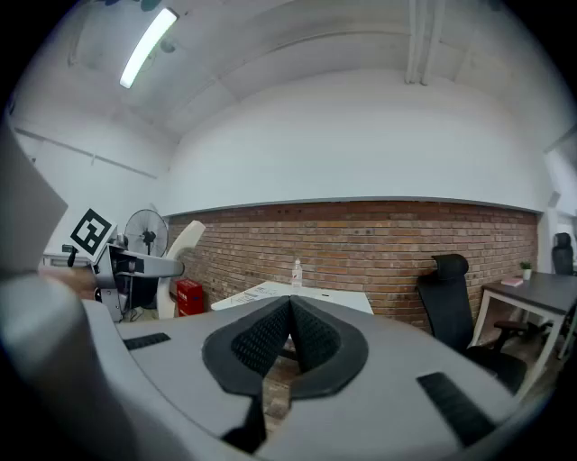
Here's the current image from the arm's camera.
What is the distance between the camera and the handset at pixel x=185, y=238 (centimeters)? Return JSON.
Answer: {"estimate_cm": 21.1}
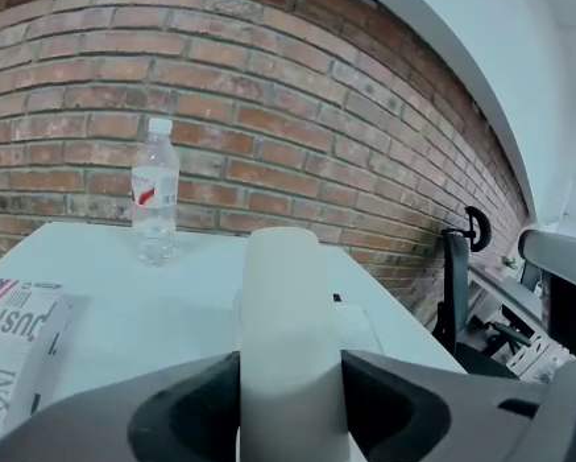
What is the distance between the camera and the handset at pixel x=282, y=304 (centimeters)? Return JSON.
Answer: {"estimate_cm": 8.5}
